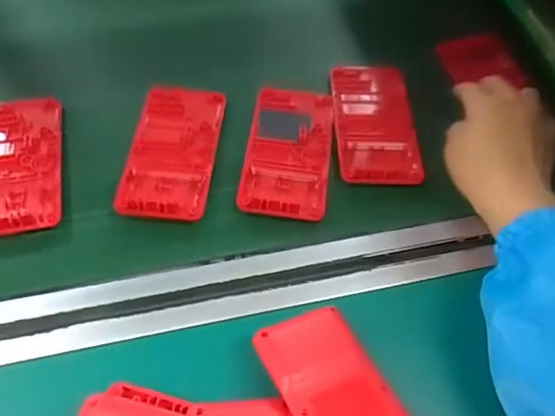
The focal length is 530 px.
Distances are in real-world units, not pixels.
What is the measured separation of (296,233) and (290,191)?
31 millimetres

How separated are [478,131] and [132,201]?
243 mm

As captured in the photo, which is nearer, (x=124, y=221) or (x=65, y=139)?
(x=124, y=221)

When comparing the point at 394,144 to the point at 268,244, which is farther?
the point at 394,144

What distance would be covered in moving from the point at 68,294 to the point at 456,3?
0.504m

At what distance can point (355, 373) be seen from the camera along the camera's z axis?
303 mm

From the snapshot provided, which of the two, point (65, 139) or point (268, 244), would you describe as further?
point (65, 139)

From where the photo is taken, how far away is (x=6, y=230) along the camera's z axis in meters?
0.349

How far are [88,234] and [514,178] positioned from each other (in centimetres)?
28.9

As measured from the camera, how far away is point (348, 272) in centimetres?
35.8

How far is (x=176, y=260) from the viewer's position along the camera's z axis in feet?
1.185

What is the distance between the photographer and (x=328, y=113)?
0.420m

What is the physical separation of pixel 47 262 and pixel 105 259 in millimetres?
38

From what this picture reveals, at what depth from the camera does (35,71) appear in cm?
47.0

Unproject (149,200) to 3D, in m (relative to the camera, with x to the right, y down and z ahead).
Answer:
(-0.088, -0.005, 0.362)

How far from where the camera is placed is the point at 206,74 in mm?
507

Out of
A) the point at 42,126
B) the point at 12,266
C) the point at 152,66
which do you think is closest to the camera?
the point at 12,266

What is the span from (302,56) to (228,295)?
0.263 m

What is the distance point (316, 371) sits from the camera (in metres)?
0.296

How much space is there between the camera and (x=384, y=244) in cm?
36.9

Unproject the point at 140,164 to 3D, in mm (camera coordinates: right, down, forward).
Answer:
(-99, -32, 384)

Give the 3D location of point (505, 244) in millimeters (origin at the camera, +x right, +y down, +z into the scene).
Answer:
(139, 23, 322)

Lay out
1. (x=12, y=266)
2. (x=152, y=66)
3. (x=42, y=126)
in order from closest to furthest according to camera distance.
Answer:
(x=12, y=266) → (x=42, y=126) → (x=152, y=66)
